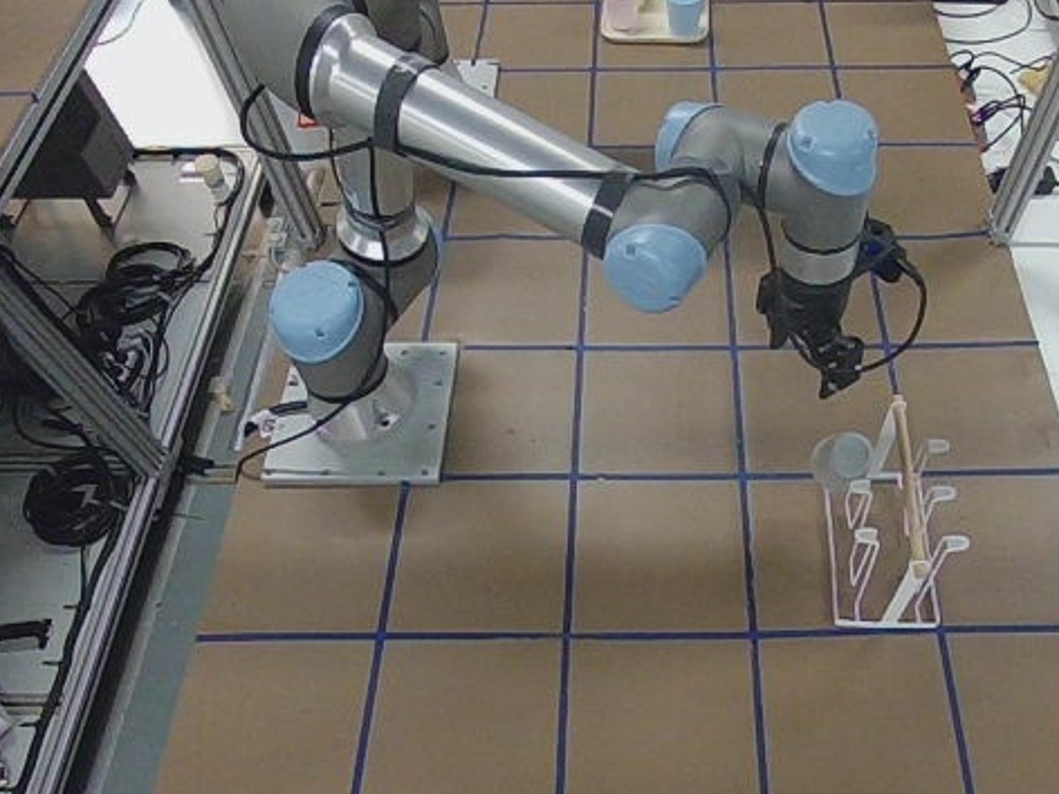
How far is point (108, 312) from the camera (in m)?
2.17
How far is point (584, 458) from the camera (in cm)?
119.2
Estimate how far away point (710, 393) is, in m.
1.25
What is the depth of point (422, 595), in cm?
108.9
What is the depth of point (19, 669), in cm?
172.3
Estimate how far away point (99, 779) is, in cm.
176.8
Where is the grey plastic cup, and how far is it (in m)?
(842, 458), 1.013 m
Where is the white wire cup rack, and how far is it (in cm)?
(885, 552), 111.0 cm
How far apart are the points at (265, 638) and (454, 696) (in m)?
0.26
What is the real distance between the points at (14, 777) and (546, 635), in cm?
130.2
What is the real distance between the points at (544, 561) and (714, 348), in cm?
44.3
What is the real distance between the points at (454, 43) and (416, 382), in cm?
90.7
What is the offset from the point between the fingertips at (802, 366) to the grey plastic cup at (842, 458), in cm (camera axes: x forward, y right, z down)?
4.1, 5.7, 10.5
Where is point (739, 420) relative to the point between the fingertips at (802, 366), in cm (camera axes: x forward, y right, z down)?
25.3, -4.8, 3.4
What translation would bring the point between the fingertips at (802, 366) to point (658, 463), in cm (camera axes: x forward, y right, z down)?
21.6, -16.7, 9.9
